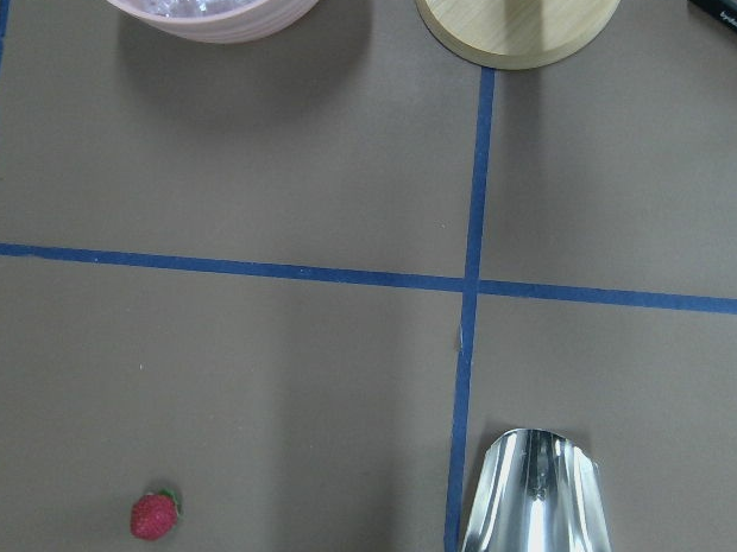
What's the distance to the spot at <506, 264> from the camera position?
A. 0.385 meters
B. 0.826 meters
A
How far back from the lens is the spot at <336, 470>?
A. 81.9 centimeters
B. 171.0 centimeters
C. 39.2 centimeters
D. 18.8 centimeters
C
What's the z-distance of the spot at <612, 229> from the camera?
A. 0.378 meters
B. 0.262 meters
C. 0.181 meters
A
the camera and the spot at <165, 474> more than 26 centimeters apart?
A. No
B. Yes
B
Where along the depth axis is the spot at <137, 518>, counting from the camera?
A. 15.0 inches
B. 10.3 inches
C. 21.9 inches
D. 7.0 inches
A
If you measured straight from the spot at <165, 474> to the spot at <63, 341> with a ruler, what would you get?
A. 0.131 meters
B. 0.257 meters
A
